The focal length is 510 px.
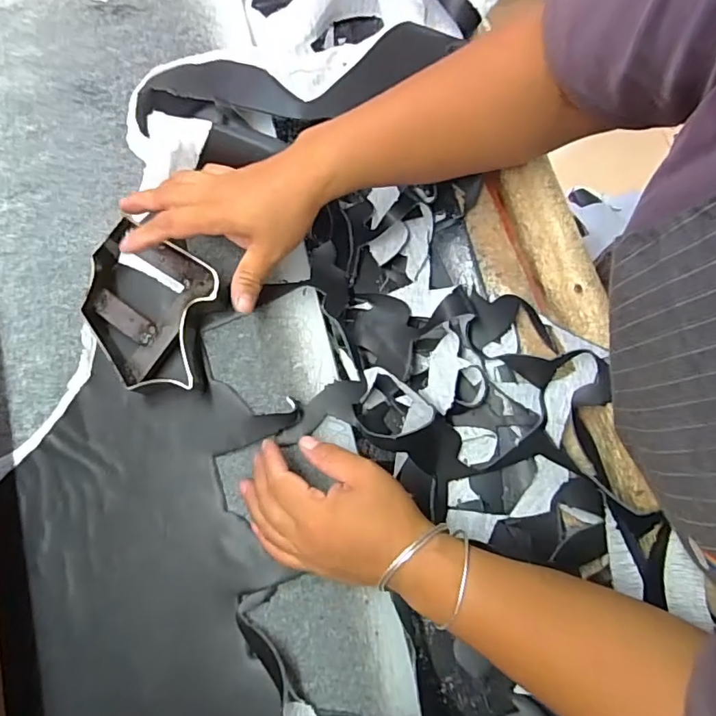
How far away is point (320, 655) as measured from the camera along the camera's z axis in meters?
0.381

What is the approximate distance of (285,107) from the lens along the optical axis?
48.8 centimetres

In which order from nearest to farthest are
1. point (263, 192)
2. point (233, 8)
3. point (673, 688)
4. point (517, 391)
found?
point (673, 688) → point (263, 192) → point (517, 391) → point (233, 8)

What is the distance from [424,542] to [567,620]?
9.6 centimetres

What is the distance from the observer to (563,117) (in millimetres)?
372

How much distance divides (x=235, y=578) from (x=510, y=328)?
0.980 feet

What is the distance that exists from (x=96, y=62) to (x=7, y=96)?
0.093 m

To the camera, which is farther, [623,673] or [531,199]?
[531,199]

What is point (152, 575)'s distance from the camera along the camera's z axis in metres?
0.401

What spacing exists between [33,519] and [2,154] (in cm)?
34.3

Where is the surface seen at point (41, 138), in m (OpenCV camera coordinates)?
(-0.303, -0.210, 0.493)

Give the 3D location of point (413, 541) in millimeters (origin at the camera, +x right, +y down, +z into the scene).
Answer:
(37, 122, 342)

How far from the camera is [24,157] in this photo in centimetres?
48.9

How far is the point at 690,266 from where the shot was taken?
234mm

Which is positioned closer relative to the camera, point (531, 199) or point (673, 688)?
point (673, 688)

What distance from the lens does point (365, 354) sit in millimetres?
460

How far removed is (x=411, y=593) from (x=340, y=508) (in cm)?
7.1

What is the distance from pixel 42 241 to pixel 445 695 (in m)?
0.514

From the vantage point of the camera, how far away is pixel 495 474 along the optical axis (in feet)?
1.389

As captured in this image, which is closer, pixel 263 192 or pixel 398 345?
pixel 263 192

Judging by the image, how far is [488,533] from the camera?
412 mm

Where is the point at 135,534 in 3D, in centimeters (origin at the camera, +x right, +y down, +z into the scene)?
(-17.6, 14.0, 40.8)

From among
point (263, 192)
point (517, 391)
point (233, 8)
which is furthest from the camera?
point (233, 8)
